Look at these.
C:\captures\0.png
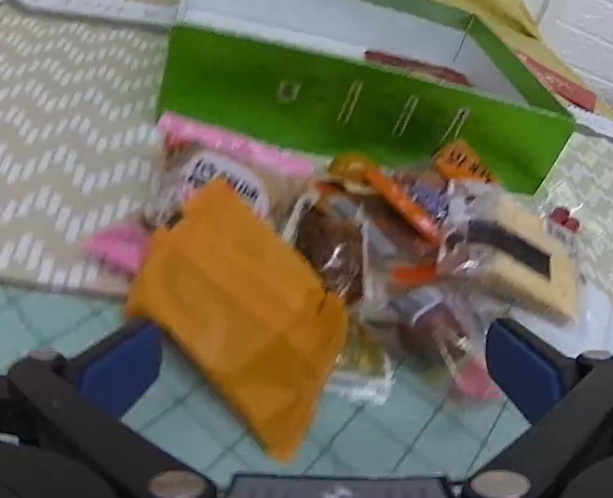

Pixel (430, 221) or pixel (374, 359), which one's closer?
pixel (374, 359)
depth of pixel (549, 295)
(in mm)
241
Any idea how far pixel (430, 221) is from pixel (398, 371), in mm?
87
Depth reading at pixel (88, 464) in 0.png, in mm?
70
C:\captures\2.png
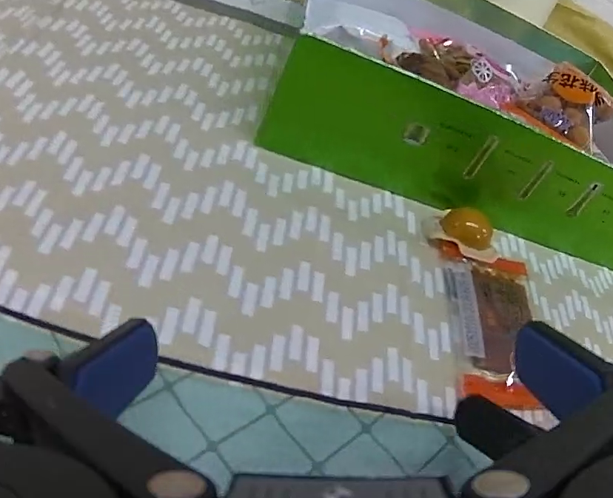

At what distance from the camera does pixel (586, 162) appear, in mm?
268
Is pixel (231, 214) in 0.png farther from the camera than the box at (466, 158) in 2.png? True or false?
false
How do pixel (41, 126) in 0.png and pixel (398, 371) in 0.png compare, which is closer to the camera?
pixel (398, 371) in 0.png
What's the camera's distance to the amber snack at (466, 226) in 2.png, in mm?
274
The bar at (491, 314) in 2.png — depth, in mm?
249
